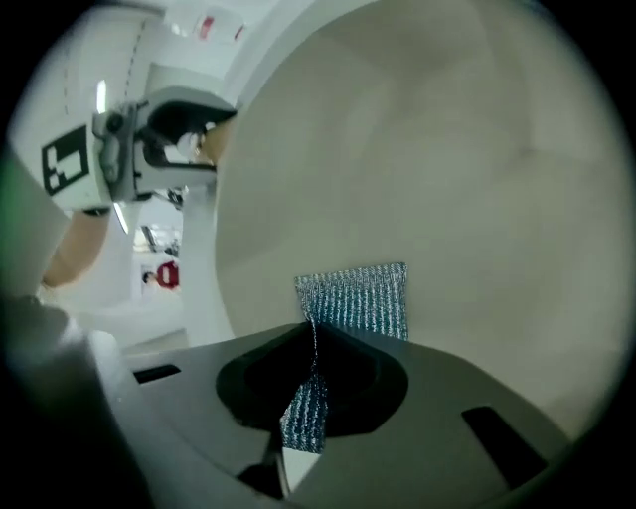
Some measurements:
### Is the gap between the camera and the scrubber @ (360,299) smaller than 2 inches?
No.

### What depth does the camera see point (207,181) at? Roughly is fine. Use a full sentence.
The distance from the camera to point (207,181) is 5 inches.

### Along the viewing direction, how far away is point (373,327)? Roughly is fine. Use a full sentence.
In this image, the depth of point (373,327) is roughly 4 inches.

